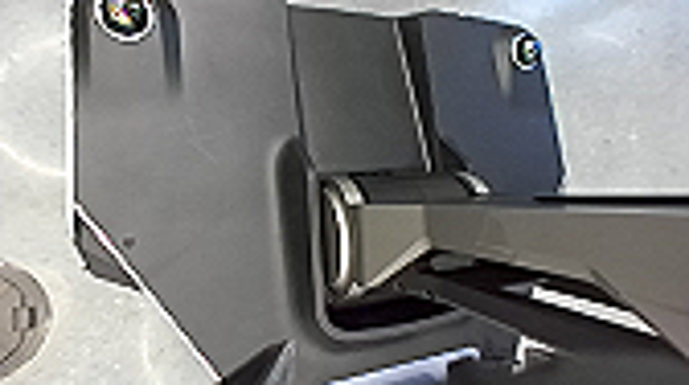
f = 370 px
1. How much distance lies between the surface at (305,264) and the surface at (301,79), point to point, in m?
0.238 m
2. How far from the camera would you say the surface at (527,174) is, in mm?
558 mm
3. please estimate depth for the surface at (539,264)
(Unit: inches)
8.7 in
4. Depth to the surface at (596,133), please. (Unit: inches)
42.1 in
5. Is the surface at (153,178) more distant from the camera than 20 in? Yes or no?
no
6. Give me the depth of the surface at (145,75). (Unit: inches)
15.0 in
